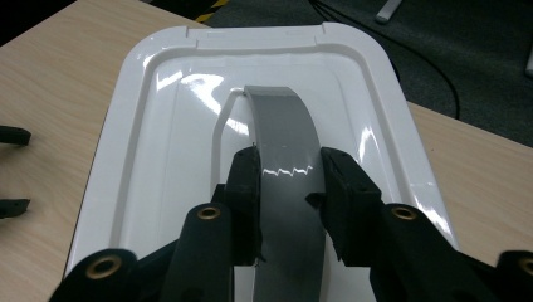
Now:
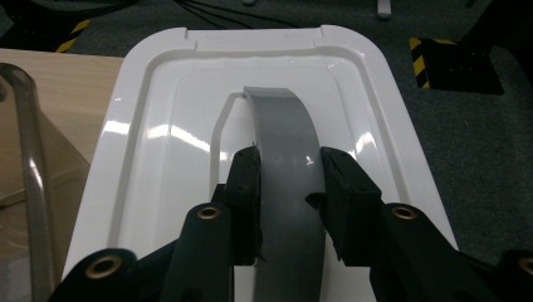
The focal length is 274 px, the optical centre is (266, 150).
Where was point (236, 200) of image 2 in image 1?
on the gripper
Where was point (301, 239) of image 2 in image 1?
moved
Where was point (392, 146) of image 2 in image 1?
moved
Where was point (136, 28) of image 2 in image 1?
[267, 17]
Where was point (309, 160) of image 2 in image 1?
moved
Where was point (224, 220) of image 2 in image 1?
on the gripper
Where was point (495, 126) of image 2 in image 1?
out of view
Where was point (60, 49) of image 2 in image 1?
[198, 19]
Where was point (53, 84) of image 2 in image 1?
hidden
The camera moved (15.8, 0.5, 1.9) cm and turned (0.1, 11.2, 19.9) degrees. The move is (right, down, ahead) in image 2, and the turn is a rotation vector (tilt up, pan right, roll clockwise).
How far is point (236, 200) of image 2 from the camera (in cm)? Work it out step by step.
In image 1: it moves with the camera, so can't triangulate
Depth ≈ 7.3 cm
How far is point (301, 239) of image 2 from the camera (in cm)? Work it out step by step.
In image 1: it moved, so can't triangulate
Depth ≈ 8.3 cm
